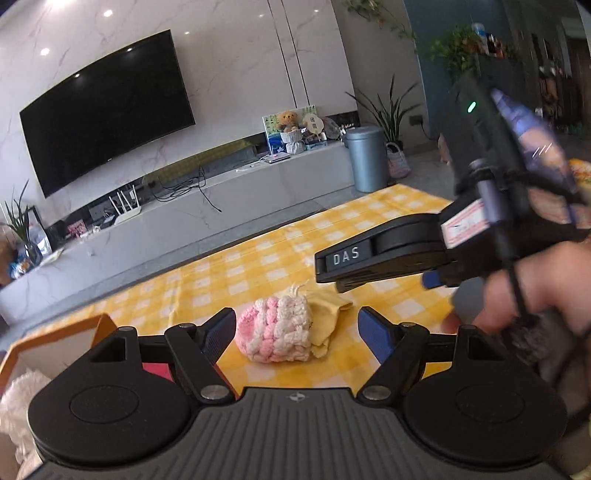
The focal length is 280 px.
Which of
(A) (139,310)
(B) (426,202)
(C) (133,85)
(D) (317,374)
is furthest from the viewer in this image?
(C) (133,85)

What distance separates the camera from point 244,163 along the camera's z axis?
172.5 cm

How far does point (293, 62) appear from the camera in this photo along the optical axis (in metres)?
1.532

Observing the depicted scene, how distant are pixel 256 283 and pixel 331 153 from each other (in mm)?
1403

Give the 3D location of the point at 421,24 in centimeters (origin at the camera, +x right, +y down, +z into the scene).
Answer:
(106.7, -190.2, 160.2)

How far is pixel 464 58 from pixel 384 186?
5.234ft

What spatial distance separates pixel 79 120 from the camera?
1.136 metres

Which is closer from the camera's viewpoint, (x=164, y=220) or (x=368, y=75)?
(x=164, y=220)

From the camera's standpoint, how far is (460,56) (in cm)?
167.5

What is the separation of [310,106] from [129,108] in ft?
3.809

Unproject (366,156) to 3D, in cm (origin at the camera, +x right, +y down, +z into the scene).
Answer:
(40.6, -52.2, 150.5)

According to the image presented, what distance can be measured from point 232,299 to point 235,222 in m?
1.263

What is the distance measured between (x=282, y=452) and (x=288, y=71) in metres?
1.919

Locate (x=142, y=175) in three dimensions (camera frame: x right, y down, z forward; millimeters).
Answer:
(-979, -452, 1520)

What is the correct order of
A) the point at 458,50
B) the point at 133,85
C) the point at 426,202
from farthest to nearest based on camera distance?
the point at 458,50 → the point at 133,85 → the point at 426,202

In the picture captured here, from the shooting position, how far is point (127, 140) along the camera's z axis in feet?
4.330

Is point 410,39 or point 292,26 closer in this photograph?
point 292,26

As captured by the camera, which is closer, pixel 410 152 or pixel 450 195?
pixel 450 195

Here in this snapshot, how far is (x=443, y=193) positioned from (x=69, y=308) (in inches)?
92.28

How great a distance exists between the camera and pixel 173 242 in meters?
1.519

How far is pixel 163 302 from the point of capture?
1.362 feet

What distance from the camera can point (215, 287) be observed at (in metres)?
0.420

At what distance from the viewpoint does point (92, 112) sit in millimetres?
1155
